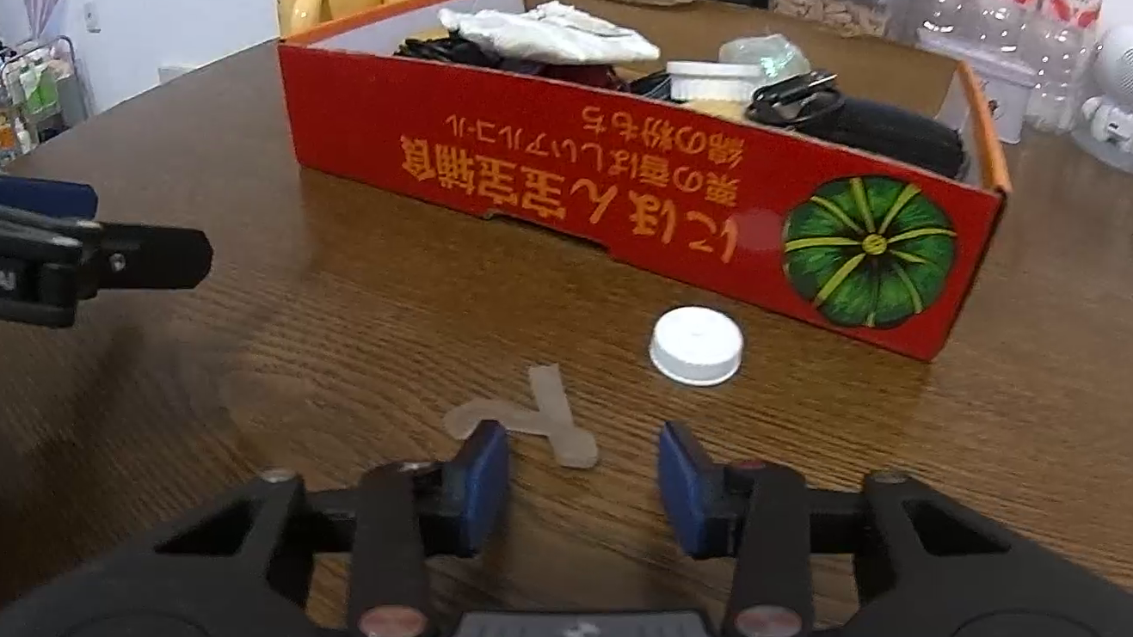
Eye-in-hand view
How far are the round white lid at (698, 345) and the box at (856, 243) from each other? Roughly is fine. Tell me briefly.
Answer: About 0.06 m.
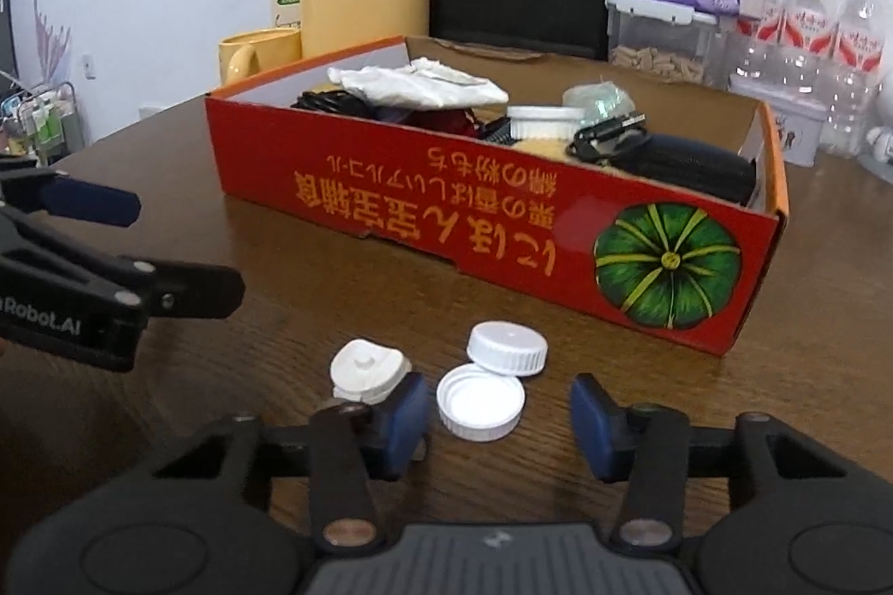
How far are the round white lid at (507, 350) and the box at (673, 263) from each other? Roughly is fine. Tell me briefly.
Answer: About 0.07 m.
